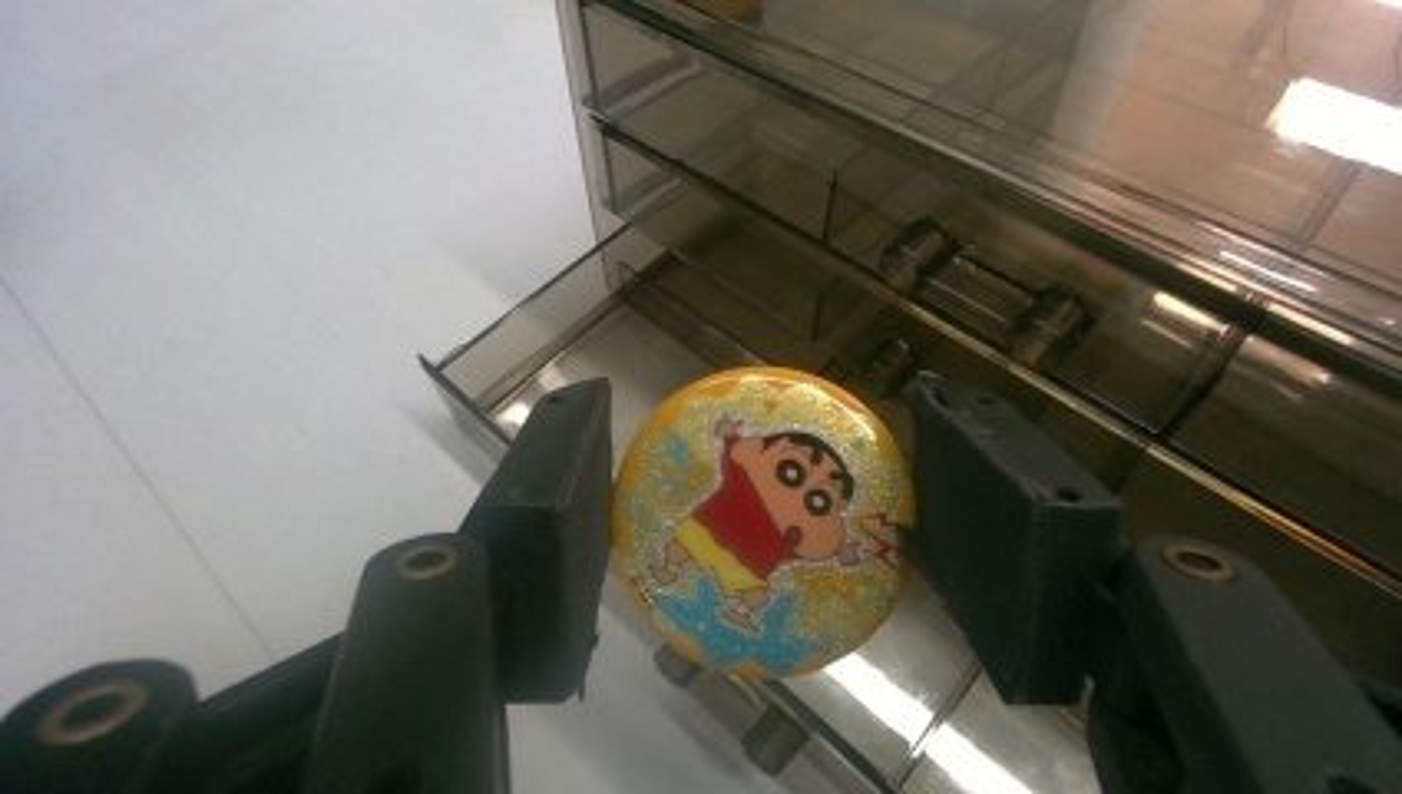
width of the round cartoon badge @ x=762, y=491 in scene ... 3.6 cm
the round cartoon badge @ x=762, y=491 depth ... 8.4 cm
